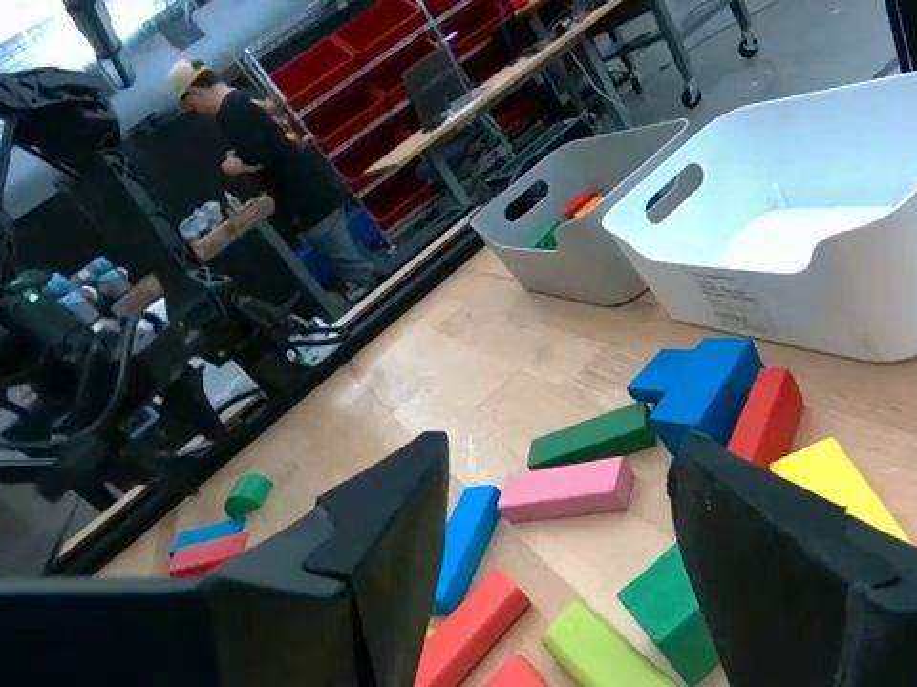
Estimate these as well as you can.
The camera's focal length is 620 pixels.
If the camera were rotated 180 degrees about its viewing axis, would the green block located at (660,594) appear to the right of the gripper? -> no
If the image is revealed gradually from the bottom up, which of the green block located at (660,594) or the pink bar appears last? -> the pink bar
